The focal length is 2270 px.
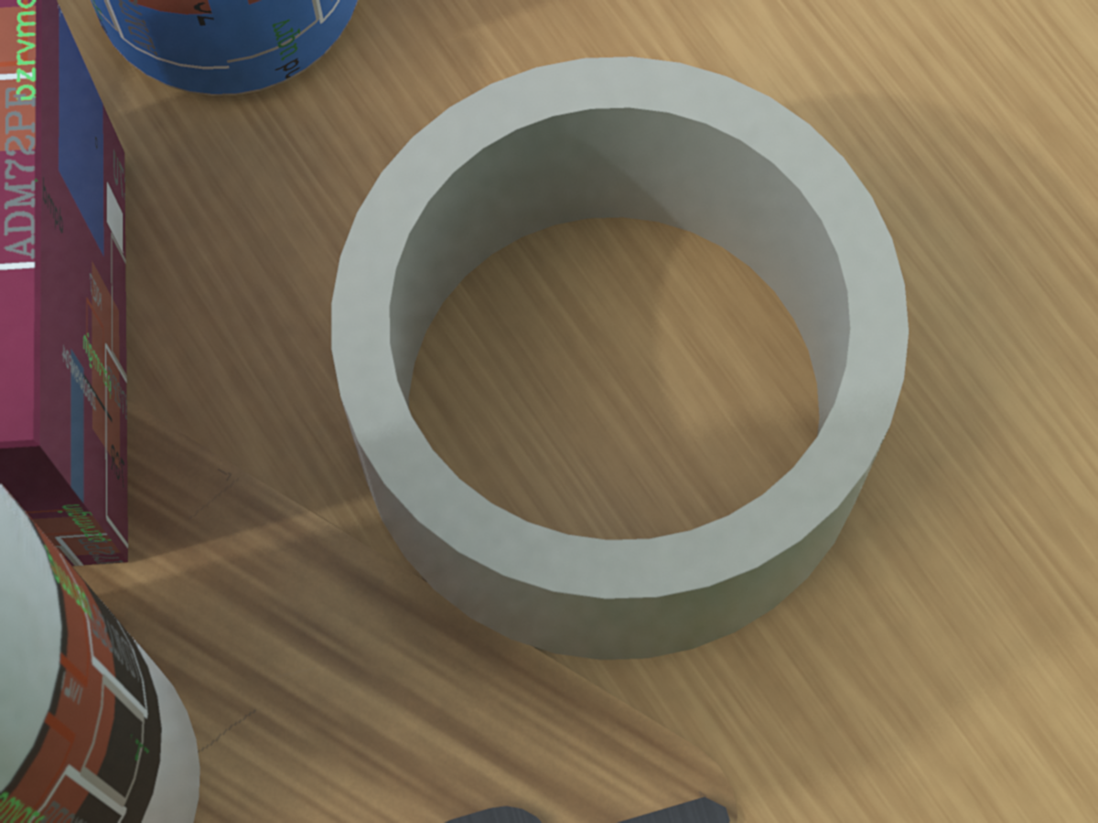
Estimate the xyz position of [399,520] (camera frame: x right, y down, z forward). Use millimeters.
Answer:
(-25, 18, 381)

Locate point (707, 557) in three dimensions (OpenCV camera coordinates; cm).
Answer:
(2.5, 2.3, 36.1)

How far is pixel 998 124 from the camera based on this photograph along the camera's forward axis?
0.436m

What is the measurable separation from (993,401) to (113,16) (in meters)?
0.177

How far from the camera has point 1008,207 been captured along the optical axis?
0.431 metres

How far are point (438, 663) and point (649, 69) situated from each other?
0.364 feet

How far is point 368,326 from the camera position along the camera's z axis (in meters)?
0.373

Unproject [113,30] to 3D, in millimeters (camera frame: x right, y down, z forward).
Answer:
(-82, -72, 427)

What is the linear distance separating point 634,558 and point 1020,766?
0.289 ft

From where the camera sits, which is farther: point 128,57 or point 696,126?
point 128,57

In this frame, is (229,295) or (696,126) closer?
(696,126)

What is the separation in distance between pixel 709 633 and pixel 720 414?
44 mm

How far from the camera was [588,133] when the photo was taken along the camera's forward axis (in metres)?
0.394

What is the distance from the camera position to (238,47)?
1.368 ft

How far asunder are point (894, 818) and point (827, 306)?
3.55 inches

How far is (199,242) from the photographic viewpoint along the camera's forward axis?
1.411 ft

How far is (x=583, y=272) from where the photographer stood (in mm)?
428

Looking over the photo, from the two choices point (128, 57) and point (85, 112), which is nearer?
point (85, 112)

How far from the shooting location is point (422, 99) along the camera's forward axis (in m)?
0.439

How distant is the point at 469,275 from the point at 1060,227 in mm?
112

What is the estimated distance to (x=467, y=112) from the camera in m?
0.385
